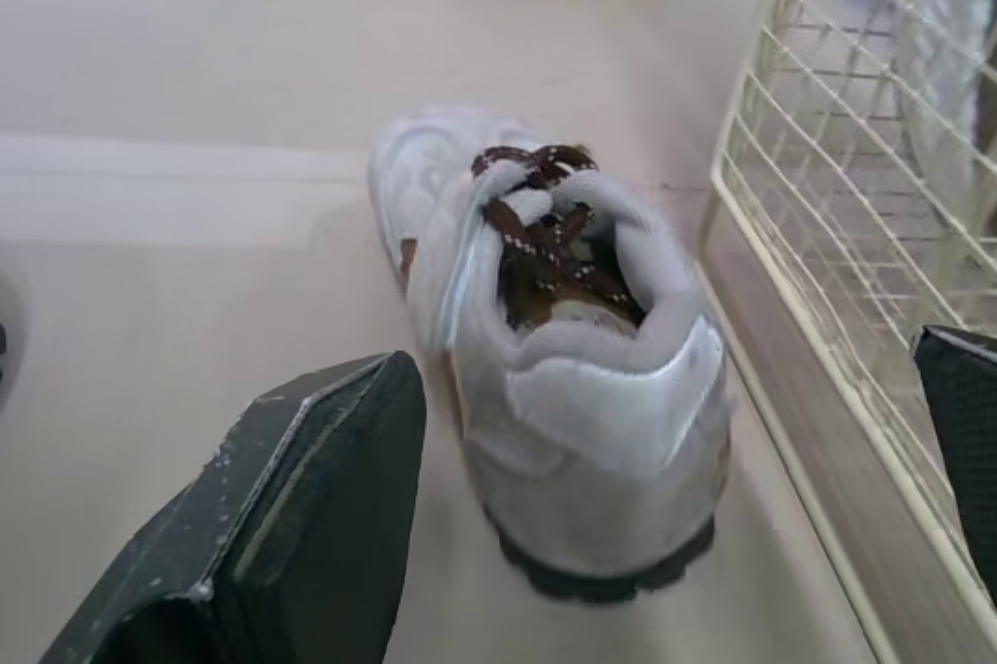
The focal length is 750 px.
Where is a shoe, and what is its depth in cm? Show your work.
Position in the image: (559, 306)
Edges: (450, 386), (697, 290)
Apparent size = √((697 − 450)² + (386 − 290)²) = 265 px
Real size ≈ 5.3 cm
Depth = focal length × real size / apparent size = 750 × 5.3 / 265 = 15.0 cm
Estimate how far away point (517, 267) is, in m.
0.158
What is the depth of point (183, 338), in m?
0.172
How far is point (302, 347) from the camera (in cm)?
17.5
